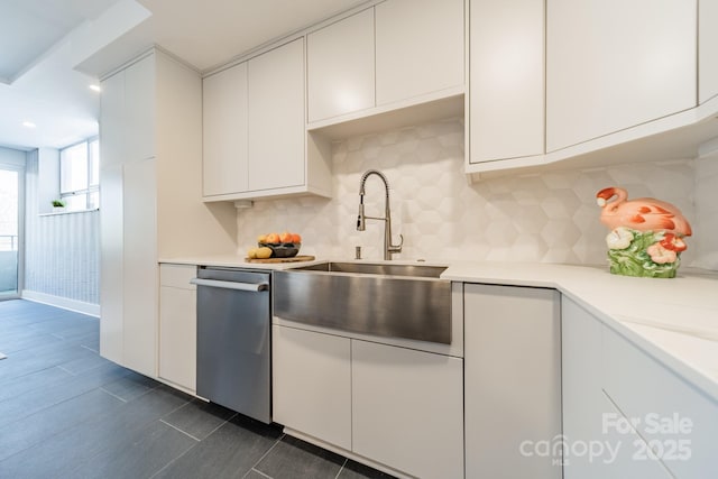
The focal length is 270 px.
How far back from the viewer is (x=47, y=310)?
3.65 m

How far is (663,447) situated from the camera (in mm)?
379

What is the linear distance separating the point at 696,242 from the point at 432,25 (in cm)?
147

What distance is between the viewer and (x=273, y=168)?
5.78 feet

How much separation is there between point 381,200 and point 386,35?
88cm

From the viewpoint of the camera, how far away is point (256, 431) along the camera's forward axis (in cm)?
138

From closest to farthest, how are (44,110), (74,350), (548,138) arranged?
(548,138) < (74,350) < (44,110)

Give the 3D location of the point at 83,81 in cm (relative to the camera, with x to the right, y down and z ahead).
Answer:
(-250, -144, 242)

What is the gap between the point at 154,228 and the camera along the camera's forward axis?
1.77 meters

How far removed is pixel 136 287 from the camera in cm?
184

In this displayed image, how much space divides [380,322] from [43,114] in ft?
15.3

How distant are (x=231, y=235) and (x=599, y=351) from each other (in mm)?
2367

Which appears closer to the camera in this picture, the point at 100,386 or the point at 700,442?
the point at 700,442

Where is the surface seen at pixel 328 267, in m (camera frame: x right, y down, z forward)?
(-0.19, 0.18, 1.68)

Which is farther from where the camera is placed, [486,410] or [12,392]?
[12,392]

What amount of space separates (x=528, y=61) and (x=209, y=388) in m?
2.24

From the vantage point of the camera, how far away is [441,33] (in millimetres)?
1261

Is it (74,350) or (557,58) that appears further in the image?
(74,350)

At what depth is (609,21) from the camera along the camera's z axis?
89 cm

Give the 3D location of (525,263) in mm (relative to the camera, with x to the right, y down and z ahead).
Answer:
(856, 121, 1368)

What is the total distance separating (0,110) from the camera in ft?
9.93

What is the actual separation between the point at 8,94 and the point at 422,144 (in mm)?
4181

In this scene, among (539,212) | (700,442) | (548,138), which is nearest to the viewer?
(700,442)
